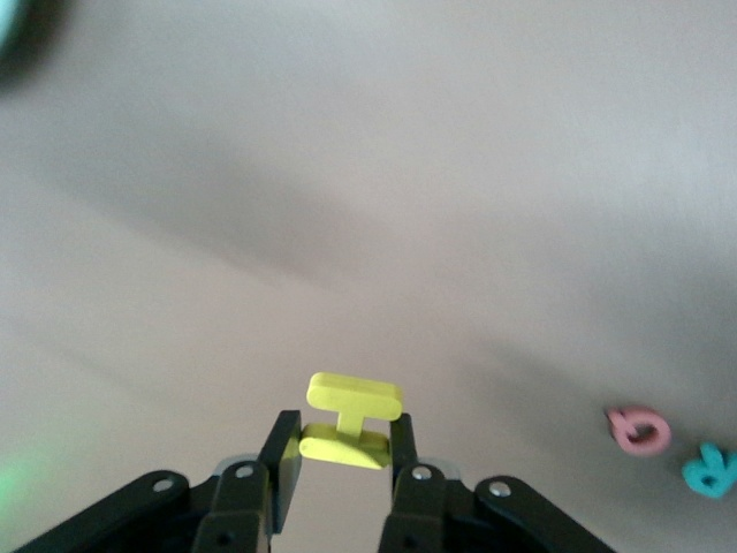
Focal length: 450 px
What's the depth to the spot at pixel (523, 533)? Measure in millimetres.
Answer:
94 millimetres
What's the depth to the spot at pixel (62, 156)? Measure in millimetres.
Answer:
291 millimetres
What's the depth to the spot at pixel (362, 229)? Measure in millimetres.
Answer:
275 millimetres
